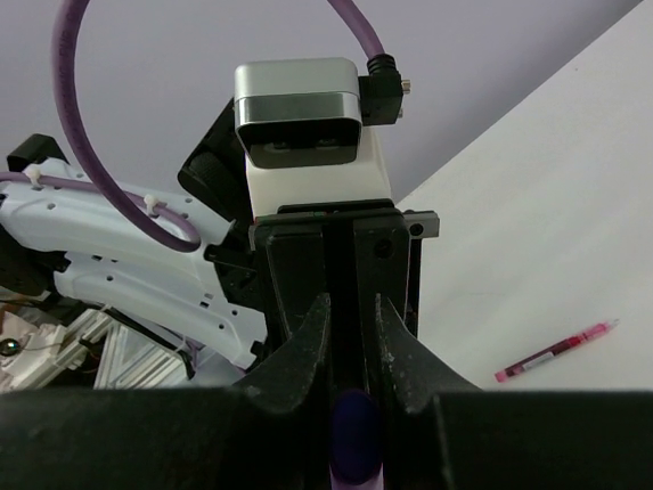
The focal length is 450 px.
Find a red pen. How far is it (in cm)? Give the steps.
Pixel: (601, 328)
Endpoints: (496, 378), (616, 321)
Span in pixels = √((616 − 496)² + (378 − 321)²) = 133 px
True span ≈ 12.3 cm
Distance from the camera = focal length × true span ÷ span in pixels = 450 × 12.3 ÷ 133 = 41.6 cm
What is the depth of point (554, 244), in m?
0.502
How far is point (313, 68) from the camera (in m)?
0.146
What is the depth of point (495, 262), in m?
0.536
